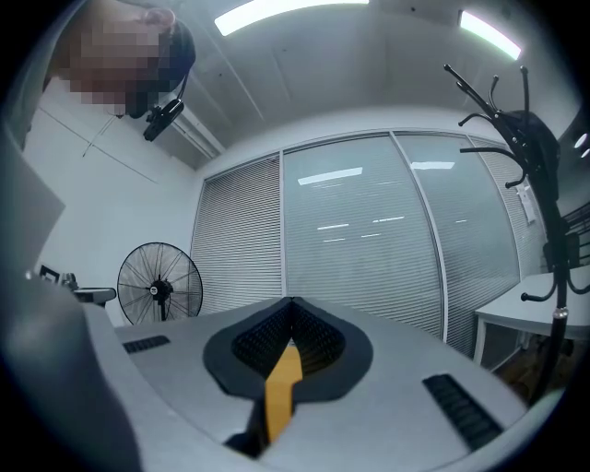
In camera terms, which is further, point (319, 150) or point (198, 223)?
point (198, 223)

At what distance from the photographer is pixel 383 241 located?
849 millimetres

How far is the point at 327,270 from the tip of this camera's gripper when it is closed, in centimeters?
85.6

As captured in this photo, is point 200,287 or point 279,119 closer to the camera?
point 200,287

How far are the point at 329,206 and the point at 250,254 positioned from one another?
0.73m

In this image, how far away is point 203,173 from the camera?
1.63 metres

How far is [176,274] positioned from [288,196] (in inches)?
45.22

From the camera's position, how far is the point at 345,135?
113.4cm

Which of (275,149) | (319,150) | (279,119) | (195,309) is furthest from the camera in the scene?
(279,119)

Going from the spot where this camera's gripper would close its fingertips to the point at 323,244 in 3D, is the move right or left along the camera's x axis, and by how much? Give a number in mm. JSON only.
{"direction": "right", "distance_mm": 202}

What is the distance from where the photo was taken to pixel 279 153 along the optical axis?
1.31 meters

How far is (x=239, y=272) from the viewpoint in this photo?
3.565 ft

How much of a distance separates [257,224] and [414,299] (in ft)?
4.24

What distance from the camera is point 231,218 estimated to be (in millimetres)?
1261

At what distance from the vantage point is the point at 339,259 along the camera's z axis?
2.965 ft

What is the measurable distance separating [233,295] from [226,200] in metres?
0.94

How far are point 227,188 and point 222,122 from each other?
4.291 feet

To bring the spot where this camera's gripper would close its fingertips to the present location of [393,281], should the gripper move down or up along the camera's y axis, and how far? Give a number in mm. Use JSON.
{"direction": "down", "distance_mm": 271}

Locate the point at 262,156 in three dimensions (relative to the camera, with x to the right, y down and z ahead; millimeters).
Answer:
(-349, -799, 1352)

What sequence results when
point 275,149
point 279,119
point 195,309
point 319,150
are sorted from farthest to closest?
point 279,119, point 275,149, point 319,150, point 195,309

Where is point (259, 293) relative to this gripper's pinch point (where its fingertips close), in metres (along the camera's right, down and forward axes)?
(-0.265, 0.420, 0.885)

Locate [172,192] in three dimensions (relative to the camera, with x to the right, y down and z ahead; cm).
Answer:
(-149.3, -48.1, 134.4)

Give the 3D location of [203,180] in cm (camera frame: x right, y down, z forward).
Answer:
(-120.5, -67.4, 157.4)

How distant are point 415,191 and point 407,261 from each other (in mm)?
549

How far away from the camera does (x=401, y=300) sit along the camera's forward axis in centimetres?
71.4

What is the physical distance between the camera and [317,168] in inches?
45.14
